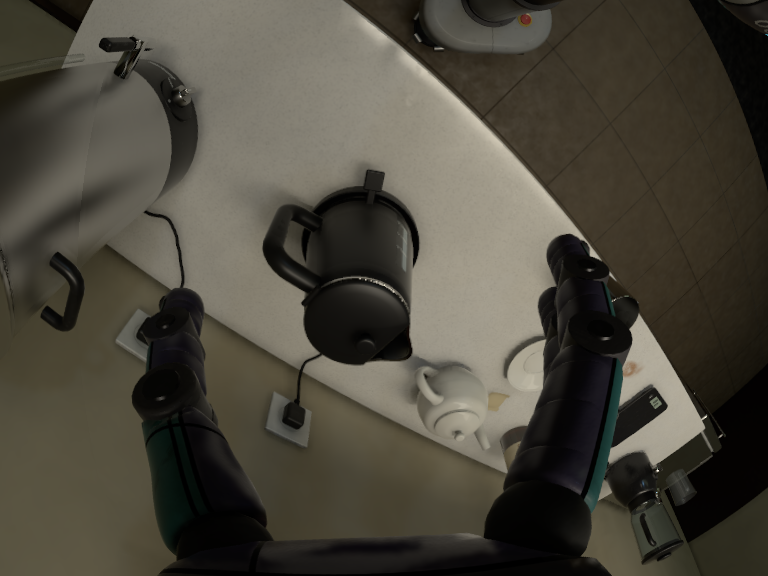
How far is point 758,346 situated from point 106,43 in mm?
3950

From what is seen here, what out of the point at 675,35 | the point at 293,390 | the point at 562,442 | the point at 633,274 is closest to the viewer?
the point at 562,442

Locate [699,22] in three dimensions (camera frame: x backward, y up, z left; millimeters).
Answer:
(-1035, 1174, -1395)

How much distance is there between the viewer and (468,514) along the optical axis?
787 millimetres

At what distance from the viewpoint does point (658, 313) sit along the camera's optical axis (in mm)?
1892

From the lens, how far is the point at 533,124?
1352mm

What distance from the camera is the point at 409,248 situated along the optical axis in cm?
52.6

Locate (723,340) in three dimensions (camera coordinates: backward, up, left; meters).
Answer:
(-2.072, -0.382, -2.471)

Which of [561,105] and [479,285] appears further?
[561,105]

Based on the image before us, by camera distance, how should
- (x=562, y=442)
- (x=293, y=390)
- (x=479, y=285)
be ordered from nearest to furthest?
(x=562, y=442) < (x=479, y=285) < (x=293, y=390)

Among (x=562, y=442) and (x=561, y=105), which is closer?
(x=562, y=442)

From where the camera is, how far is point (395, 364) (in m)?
0.755

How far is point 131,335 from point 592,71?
1.679m

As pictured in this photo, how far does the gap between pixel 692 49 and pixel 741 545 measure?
3.515 metres

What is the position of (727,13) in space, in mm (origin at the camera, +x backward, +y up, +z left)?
(-975, 1272, -1592)

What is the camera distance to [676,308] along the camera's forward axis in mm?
1880

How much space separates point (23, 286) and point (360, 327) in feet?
1.075

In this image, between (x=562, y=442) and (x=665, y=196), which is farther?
(x=665, y=196)

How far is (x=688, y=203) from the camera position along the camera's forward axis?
1520 mm

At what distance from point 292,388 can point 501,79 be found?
4.141ft

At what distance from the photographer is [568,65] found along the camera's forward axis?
3.990ft

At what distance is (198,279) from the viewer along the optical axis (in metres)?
0.637

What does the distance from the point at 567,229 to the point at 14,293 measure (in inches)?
28.25
